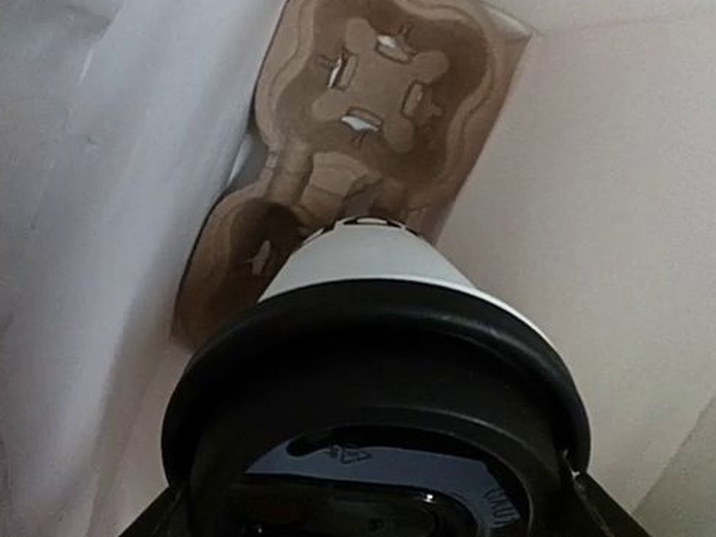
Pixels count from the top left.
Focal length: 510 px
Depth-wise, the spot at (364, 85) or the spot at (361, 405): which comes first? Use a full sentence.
Between the spot at (361, 405) and the spot at (364, 85), the nearer to the camera turns out to be the spot at (361, 405).
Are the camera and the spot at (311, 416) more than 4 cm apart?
yes
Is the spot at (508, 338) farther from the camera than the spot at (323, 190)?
no
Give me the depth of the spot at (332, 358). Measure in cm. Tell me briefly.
The depth of the spot at (332, 358) is 7.7 cm.
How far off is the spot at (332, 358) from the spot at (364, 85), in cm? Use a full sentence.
The real-world distance between the spot at (364, 85) and the spot at (332, 358) is approximately 16.6 cm.
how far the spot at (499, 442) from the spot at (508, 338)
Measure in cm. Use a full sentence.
The Euclidean distance from the spot at (499, 442) to the spot at (508, 338) measures 1.7 cm.
